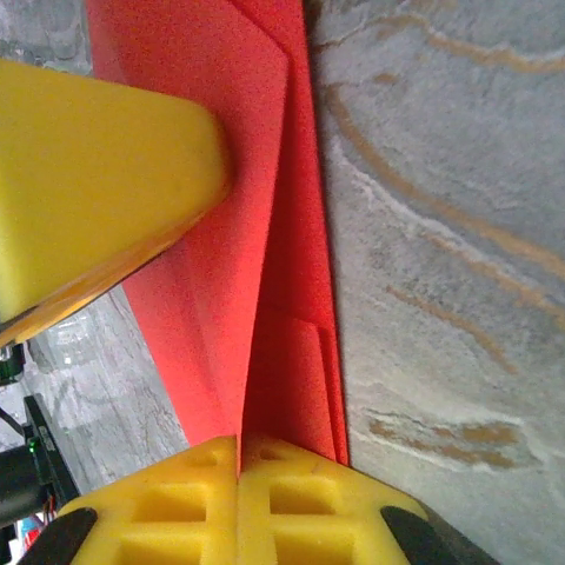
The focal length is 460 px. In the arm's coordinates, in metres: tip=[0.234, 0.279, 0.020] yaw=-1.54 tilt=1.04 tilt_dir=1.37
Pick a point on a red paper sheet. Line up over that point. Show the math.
Red paper sheet: at (233, 308)
Going straight down, the gripper lands at: (269, 444)
Offset right in the picture ≈ -0.003 m
Offset up in the picture ≈ 0.030 m
Picture right, in the arm's axes = (cos(yaw), sin(yaw)) = (cos(-1.54), sin(-1.54)) = (0.031, -1.000)
Picture up, in the arm's axes = (-sin(yaw), cos(yaw)) = (1.000, 0.031)
Move = offset right × picture right + offset up × picture up = -0.003 × (0.031, -1.000) + 0.030 × (1.000, 0.031) = (0.030, 0.004) m
New position = tip + move = (0.234, 0.279) + (0.030, 0.004) = (0.264, 0.283) m
Distance to move = √(0.030² + 0.004²) = 0.030 m
Lined up before the move (within 0.02 m)? 0.030 ≥ 0.02, so no
